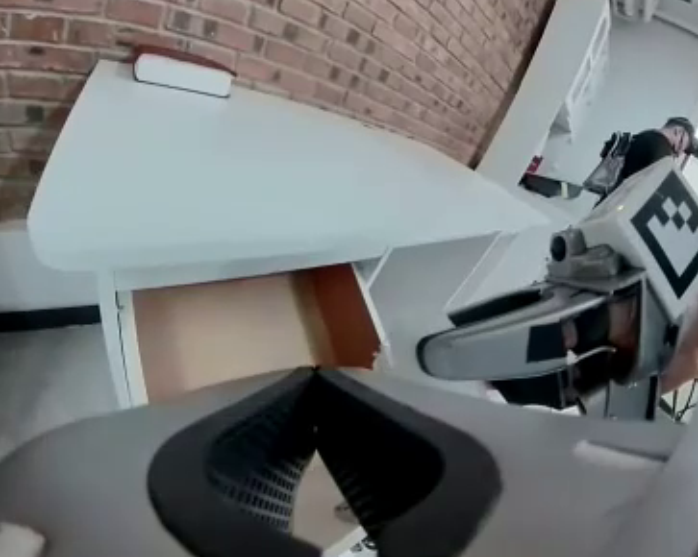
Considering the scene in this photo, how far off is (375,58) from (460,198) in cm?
58.4

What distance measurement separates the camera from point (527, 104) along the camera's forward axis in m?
1.27

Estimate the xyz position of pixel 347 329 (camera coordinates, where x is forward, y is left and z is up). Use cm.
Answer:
(42.6, 0.2, -7.5)

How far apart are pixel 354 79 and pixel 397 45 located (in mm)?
198

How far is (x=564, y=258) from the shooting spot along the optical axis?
0.595ft

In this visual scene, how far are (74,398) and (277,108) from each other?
87.5cm

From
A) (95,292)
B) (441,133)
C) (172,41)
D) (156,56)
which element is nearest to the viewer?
(156,56)

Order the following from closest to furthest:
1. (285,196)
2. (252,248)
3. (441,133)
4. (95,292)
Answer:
(252,248) → (285,196) → (95,292) → (441,133)

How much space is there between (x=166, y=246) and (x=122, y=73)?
44.5 centimetres

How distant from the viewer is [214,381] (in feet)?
1.03

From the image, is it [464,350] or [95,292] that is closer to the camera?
[464,350]

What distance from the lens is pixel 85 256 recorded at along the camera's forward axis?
3.55 inches

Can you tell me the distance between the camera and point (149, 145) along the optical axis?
0.17m

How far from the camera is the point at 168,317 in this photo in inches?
11.96

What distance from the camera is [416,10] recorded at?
67.7 centimetres

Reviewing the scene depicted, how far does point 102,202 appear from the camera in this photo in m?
0.11

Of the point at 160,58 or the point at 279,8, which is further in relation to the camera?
the point at 279,8

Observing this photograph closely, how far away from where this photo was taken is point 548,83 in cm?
116.3

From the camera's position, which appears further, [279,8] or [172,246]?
[279,8]

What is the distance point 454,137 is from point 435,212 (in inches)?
47.97

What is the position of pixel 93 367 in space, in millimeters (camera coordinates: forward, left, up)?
(618, 682, -276)

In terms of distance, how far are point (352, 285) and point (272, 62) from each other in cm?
58.8

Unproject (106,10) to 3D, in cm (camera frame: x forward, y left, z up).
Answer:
(27.7, 44.1, 47.9)
